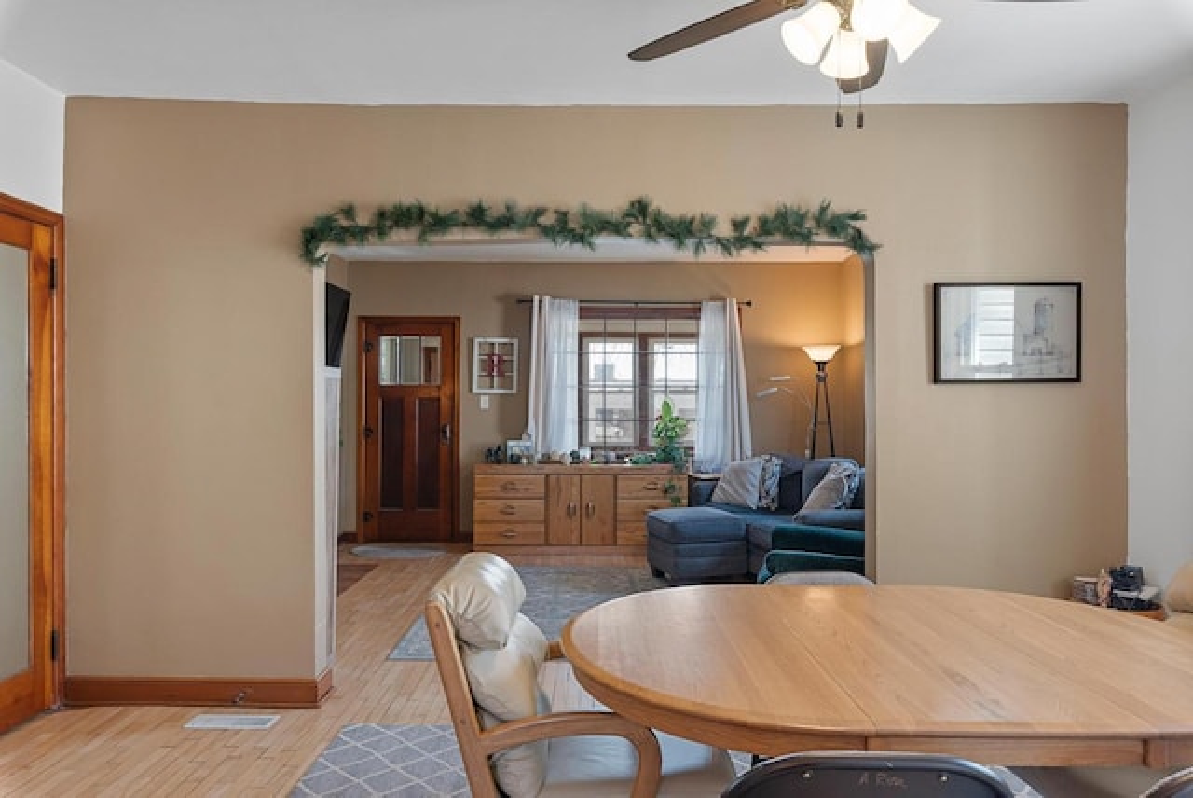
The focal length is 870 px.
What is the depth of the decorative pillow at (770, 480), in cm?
616.0
